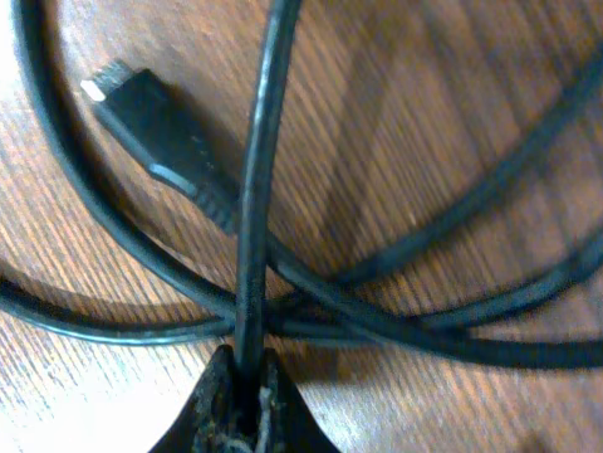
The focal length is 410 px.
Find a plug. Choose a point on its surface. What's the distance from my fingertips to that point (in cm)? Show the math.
Where the fingertips would meet: at (250, 374), depth ~ 9.5 cm
Plug: at (138, 112), depth ~ 8.8 cm
Ahead = object depth - fingertip depth = 8.8 - 9.5 = -0.7 cm
Right of the fingertips ~ -2.4 cm
Down from the fingertips ~ -5.9 cm
Distance = sqrt(ahead**2 + right**2 + down**2) = sqrt((-0.7)**2 + (-2.4)**2 + (-5.9)**2) = 6.4 cm
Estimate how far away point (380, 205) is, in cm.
9.3
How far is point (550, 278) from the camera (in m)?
0.090
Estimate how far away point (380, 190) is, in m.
0.093
